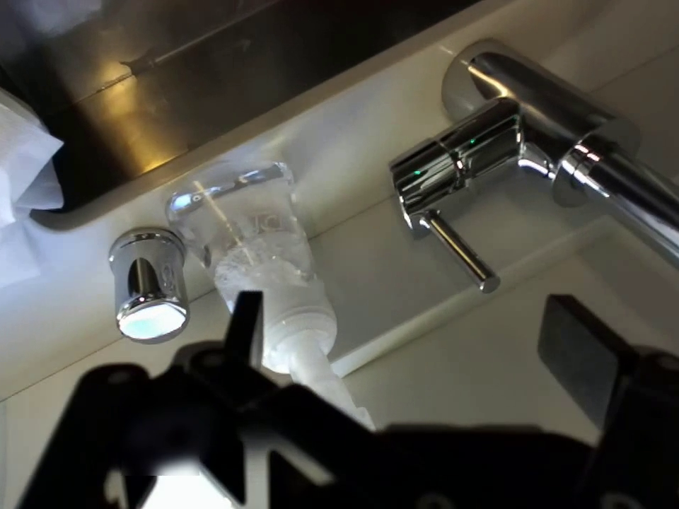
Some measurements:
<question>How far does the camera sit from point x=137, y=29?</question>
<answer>40.0 centimetres</answer>
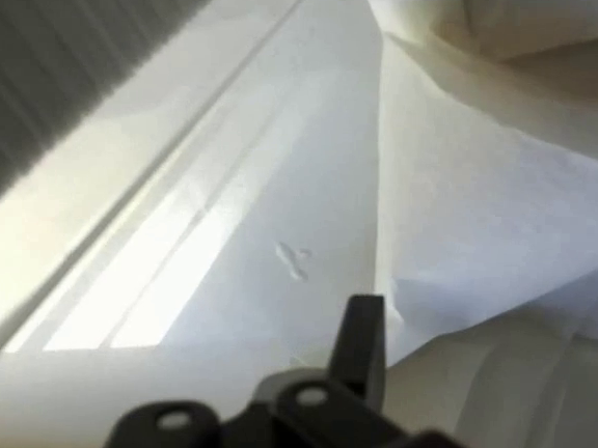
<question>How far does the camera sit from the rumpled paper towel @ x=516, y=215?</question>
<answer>16.4 centimetres</answer>
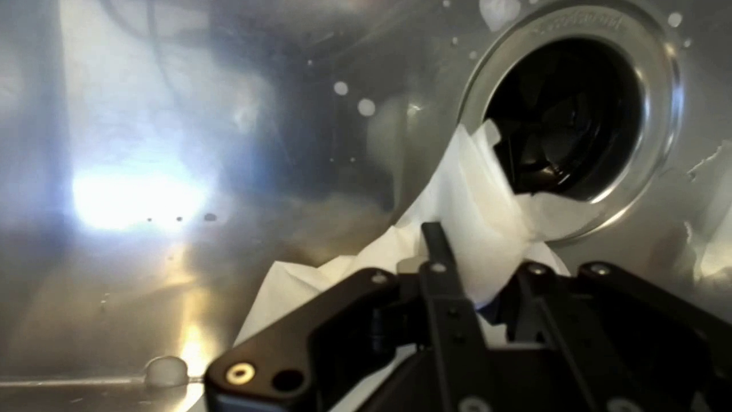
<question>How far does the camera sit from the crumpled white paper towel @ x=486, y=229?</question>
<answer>13.5 centimetres</answer>
